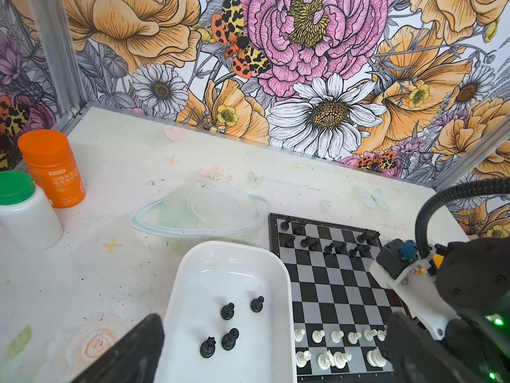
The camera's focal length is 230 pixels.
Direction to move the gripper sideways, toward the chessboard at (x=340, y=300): right.
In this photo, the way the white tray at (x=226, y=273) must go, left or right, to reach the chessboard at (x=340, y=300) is right.
